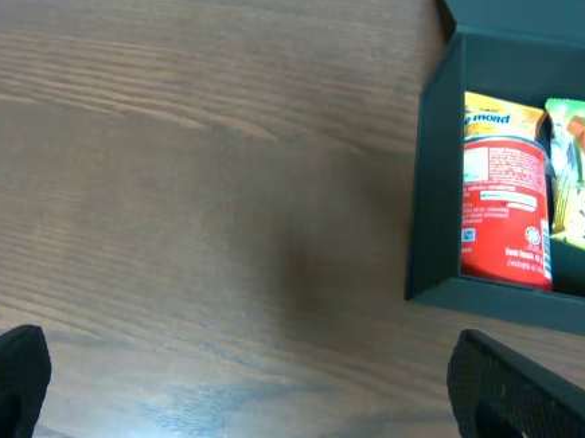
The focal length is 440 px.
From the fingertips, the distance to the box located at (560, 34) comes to 340 millimetres.
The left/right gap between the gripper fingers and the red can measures 155 millimetres to the right.
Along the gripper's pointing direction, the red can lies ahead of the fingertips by 153 millimetres.
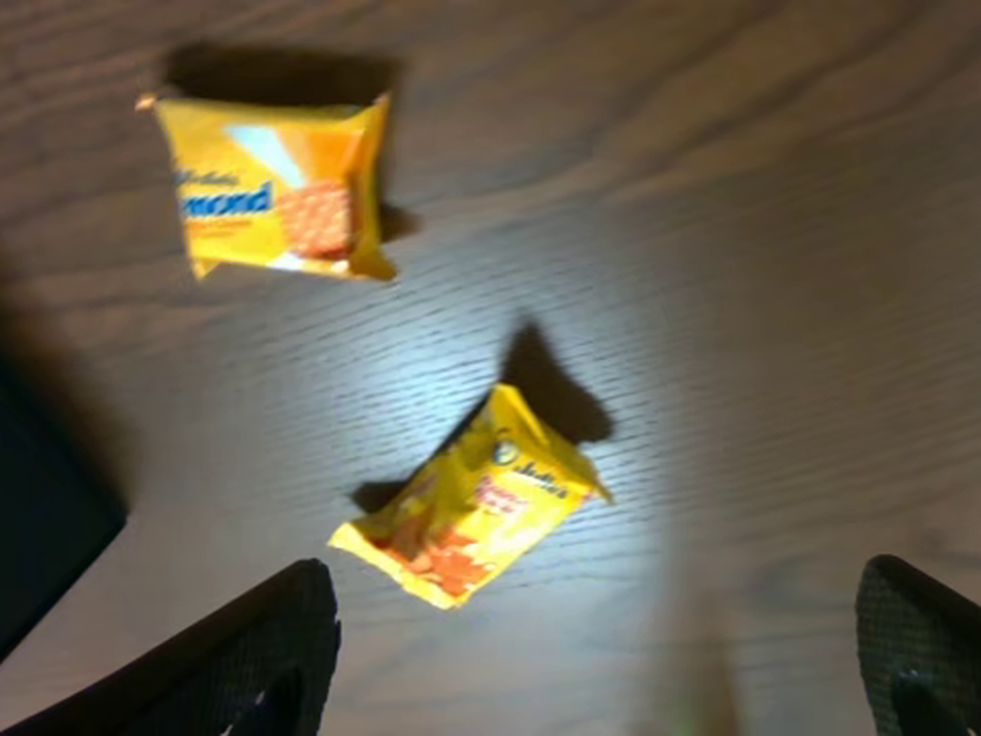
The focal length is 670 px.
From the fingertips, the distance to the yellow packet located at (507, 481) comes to 154 millimetres.
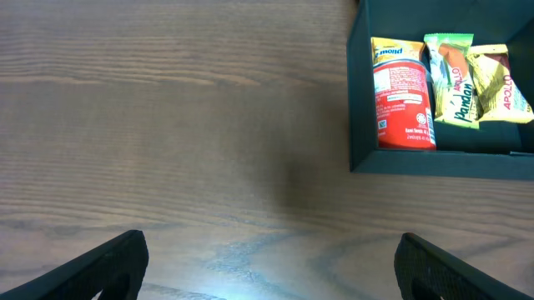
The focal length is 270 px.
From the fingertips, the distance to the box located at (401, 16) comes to 331 millimetres.
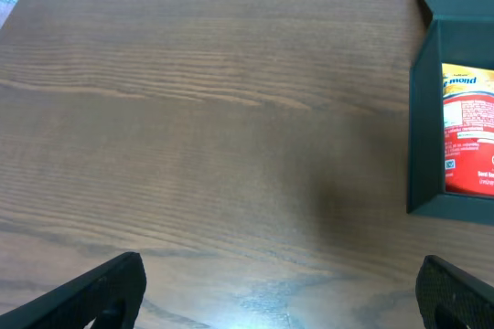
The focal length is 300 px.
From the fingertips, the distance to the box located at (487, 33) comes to 332 millimetres.
